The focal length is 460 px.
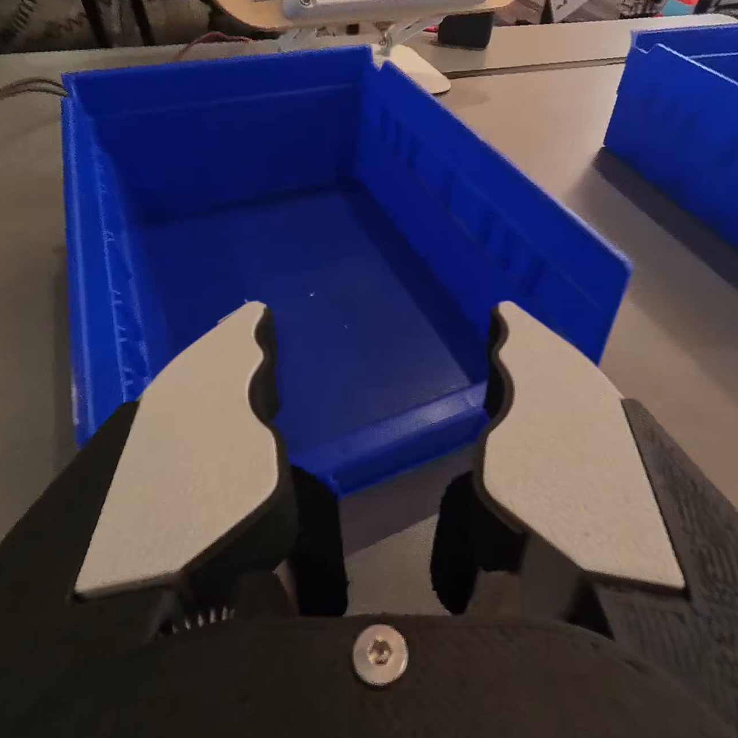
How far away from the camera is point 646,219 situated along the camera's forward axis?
15.08 inches

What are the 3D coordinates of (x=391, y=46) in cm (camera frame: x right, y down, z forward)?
(3.0, -41.7, 55.9)

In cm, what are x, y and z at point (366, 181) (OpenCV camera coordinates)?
(0.0, -16.5, 38.5)

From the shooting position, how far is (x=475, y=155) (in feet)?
0.84

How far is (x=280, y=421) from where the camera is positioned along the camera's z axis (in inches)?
10.07

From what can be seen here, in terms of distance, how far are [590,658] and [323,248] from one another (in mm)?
324

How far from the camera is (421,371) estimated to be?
27.8 cm

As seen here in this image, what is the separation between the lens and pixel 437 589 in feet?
0.68

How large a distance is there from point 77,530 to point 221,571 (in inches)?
0.87

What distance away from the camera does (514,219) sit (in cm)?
24.0

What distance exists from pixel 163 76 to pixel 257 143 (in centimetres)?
7.6

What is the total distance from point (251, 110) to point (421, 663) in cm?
37.5

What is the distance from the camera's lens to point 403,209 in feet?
1.13

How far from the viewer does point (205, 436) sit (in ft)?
0.28

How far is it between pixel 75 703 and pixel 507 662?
1.74 inches

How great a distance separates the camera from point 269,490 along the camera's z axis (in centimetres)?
7.4

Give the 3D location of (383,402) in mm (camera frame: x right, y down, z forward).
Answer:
(9, 17, 264)

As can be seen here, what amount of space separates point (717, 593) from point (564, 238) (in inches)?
7.35
